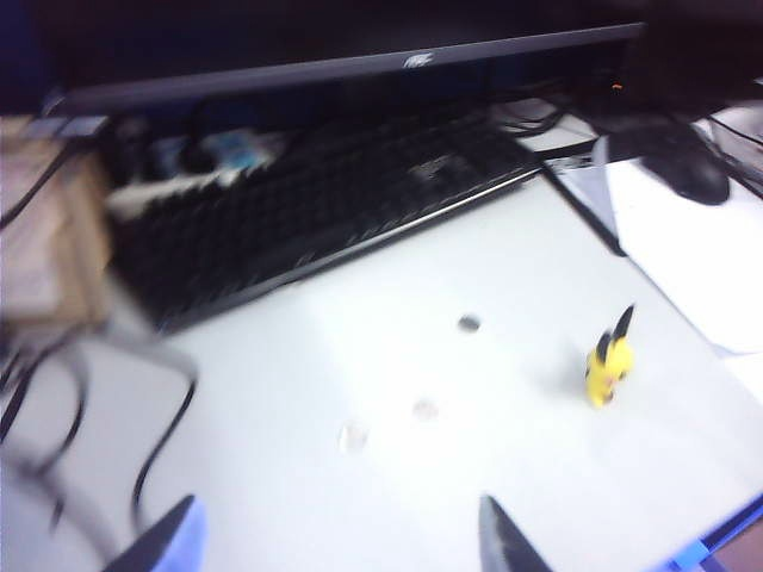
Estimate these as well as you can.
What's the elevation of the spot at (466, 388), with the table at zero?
about 0.0 cm
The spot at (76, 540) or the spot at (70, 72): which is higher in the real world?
the spot at (70, 72)
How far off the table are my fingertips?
about 24.5 cm
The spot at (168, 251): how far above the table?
about 3.4 cm
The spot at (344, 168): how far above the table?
about 4.3 cm
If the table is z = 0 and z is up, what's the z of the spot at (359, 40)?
about 15.8 cm
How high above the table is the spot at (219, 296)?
about 1.8 cm
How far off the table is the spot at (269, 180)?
about 4.2 cm
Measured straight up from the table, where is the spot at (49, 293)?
about 3.5 cm
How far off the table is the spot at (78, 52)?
about 17.3 cm
